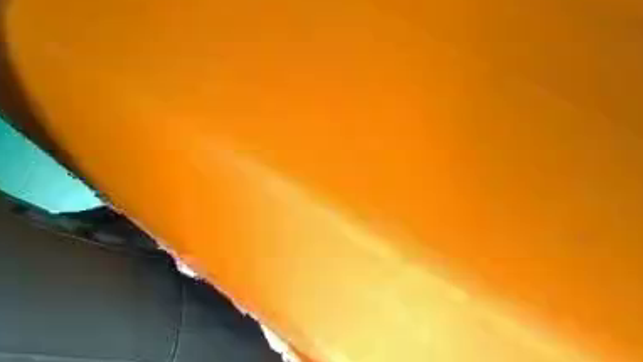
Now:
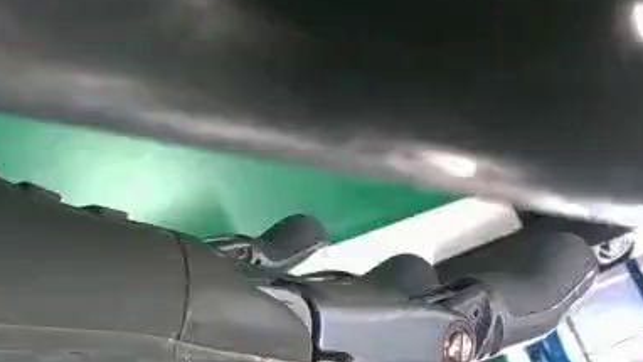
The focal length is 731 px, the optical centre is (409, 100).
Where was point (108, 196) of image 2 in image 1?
hidden
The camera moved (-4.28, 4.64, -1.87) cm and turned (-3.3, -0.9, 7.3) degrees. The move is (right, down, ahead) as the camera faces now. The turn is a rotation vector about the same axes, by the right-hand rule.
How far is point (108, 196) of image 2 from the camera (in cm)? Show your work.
Match in image 1: hidden, so can't triangulate
Depth by eye ≈ 60.1 cm
